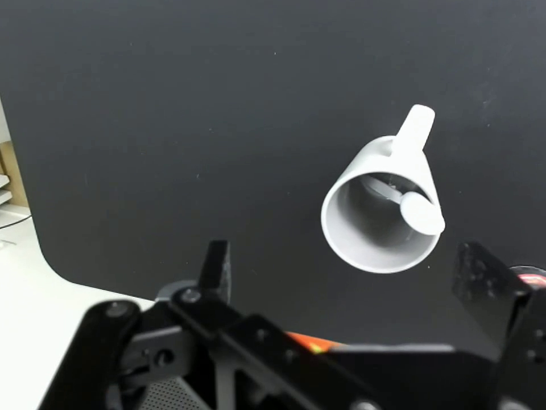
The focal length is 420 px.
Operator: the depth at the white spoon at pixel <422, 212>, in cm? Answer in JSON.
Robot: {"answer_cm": 29.7}
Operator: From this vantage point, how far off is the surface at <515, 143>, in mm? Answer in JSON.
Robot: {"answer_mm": 374}
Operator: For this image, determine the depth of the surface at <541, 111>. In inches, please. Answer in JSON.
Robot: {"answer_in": 14.1}
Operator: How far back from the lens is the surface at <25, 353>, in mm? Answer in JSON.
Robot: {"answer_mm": 1097}
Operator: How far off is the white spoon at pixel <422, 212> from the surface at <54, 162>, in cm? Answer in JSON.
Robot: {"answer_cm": 48.2}
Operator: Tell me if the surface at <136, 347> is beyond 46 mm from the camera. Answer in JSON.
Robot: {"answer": true}
